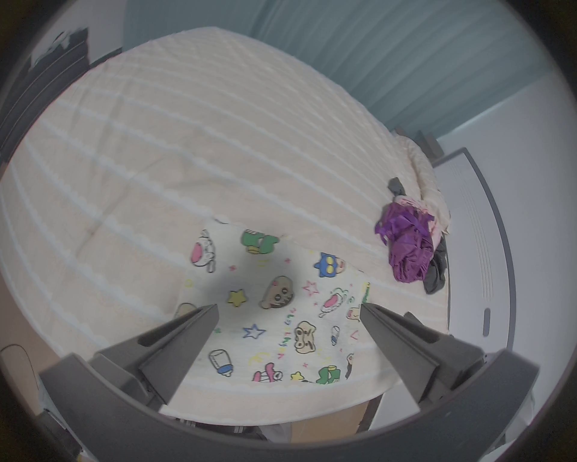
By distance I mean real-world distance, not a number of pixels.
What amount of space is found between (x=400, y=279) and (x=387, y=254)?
0.08 m

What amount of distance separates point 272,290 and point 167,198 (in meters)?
0.20

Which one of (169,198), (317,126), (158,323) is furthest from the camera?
(317,126)

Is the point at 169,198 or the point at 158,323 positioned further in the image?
the point at 169,198

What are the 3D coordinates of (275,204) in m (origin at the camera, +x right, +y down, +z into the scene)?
(-0.022, -0.047, 0.266)

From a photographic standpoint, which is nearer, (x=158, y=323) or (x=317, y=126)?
(x=158, y=323)

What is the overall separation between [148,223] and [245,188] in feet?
0.52

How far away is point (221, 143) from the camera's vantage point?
250 mm

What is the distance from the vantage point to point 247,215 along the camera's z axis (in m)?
0.24

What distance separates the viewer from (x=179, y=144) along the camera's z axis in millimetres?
212

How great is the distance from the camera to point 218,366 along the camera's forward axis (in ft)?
0.44

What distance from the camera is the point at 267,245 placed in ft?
0.69

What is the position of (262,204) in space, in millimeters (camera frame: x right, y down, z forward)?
(-42, -43, 253)

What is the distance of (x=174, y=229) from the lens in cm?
18.1

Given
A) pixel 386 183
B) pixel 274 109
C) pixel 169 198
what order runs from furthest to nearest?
1. pixel 386 183
2. pixel 274 109
3. pixel 169 198

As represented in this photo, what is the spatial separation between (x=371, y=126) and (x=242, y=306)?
968 millimetres

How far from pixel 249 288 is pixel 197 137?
0.27 m

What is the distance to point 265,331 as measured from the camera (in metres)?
0.17

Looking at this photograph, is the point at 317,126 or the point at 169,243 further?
the point at 317,126

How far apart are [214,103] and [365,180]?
0.46 metres

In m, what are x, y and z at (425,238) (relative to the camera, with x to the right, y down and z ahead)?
(0.426, 0.024, 0.381)

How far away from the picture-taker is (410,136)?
1143mm

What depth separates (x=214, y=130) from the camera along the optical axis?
250 mm
